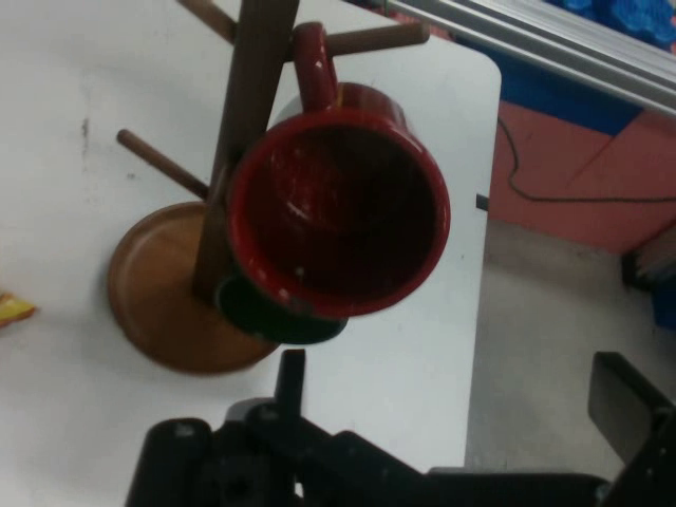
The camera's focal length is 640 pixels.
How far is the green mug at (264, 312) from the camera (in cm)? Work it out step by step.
Actual size ~ 8.3 cm
Opposite edges: (215, 291), (327, 339)
Size in pixels = sqrt((327 - 215)**2 + (339 - 291)**2) = 122 px
Depth = focal length * actual size / size in pixels = 640 * 8.3 / 122 = 43.5 cm
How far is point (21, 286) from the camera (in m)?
0.477
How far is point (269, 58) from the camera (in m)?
0.288
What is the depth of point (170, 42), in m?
0.629
